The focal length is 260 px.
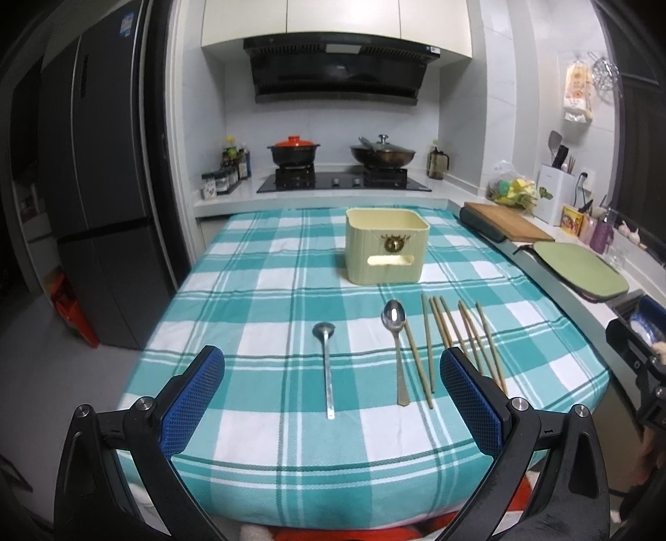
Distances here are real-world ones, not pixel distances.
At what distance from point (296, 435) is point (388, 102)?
5.122 feet

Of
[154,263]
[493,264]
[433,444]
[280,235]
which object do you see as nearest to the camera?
[433,444]

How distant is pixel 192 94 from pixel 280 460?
117.1 cm

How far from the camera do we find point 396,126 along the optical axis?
129.0cm

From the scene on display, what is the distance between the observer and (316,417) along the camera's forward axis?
0.28 meters

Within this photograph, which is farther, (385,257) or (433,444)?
(385,257)

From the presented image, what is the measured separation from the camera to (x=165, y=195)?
2.532ft

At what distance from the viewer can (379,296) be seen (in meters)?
0.49

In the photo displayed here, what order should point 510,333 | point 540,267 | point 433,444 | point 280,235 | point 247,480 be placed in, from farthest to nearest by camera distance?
1. point 280,235
2. point 540,267
3. point 510,333
4. point 433,444
5. point 247,480

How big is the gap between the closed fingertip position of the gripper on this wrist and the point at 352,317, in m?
0.32

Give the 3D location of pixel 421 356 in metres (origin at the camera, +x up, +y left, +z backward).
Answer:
(-0.124, -0.139, -0.361)

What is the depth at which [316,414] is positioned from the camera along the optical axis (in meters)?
0.28

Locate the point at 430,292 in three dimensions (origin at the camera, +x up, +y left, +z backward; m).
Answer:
(-0.035, -0.205, -0.502)

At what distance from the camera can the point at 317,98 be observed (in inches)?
46.48

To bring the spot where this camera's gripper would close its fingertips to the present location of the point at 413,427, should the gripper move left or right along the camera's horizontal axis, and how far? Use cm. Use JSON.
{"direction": "right", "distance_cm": 9.9}

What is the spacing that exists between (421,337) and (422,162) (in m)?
1.36

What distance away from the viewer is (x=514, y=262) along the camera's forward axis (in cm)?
59.8

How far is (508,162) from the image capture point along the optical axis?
3.073 ft

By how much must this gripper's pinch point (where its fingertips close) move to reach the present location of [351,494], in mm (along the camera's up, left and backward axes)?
(-190, -21, -62)

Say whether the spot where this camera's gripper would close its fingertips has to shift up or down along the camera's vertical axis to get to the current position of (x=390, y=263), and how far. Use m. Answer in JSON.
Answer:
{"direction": "up", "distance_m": 0.059}

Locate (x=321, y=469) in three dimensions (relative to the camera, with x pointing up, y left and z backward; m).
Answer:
(-0.207, 0.010, -0.218)

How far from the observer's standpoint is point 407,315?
17.46 inches

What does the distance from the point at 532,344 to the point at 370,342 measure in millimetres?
313

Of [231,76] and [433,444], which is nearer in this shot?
[433,444]

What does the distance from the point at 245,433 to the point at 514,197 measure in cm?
118.4

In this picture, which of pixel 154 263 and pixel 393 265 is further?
pixel 154 263

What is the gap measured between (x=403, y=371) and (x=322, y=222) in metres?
0.60
